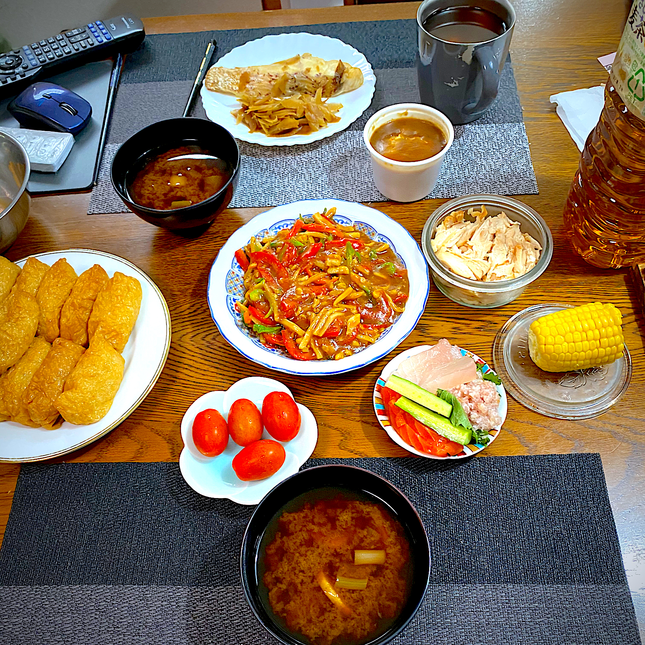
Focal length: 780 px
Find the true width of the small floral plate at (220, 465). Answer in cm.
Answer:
About 12.4 cm
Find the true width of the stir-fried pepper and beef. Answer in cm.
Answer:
About 15.9 cm
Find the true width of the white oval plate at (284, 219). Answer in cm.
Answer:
About 21.1 cm
